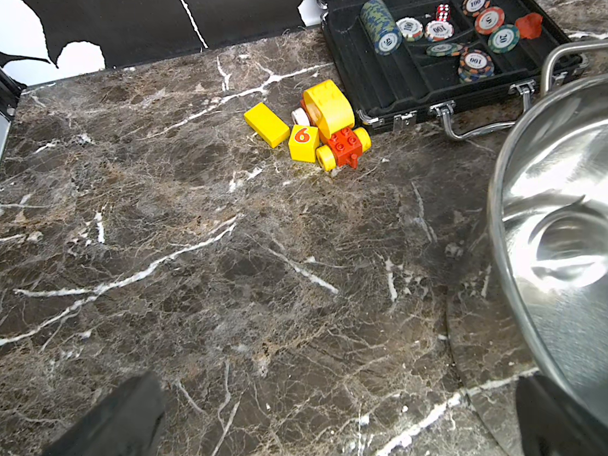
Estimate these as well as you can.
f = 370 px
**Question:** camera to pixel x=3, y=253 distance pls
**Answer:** 433 mm

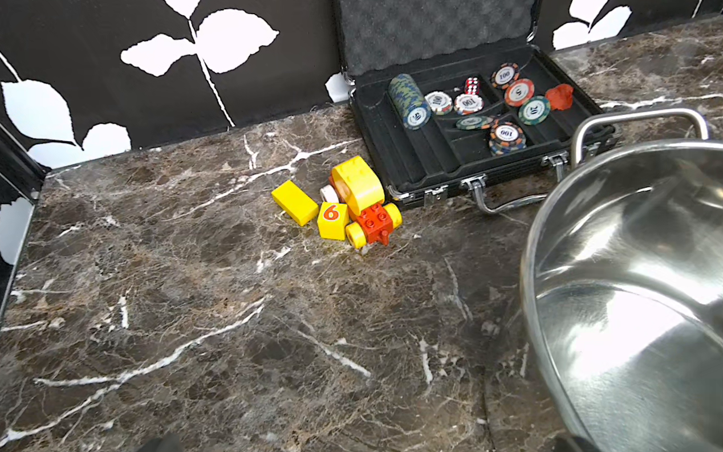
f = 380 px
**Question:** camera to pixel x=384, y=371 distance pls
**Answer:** 355 mm

